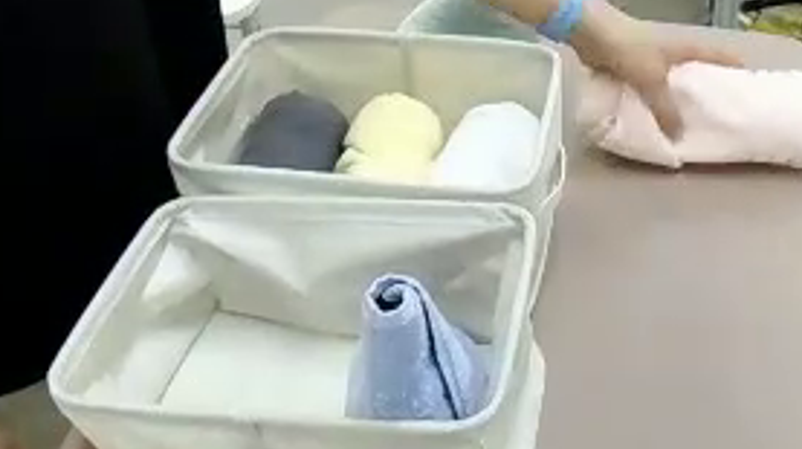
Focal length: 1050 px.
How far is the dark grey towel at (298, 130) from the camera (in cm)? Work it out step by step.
Physical size ~ 8.7 cm
Edge pixels: (249, 126), (345, 135)
Size in pixels = sqrt((345 - 249)**2 + (135 - 126)**2) = 96 px
Depth = focal length * physical size / size in pixels = 1050 * 8.7 / 96 = 95.2 cm
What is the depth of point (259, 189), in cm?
75.6
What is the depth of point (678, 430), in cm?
71.4
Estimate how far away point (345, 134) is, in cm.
91.5
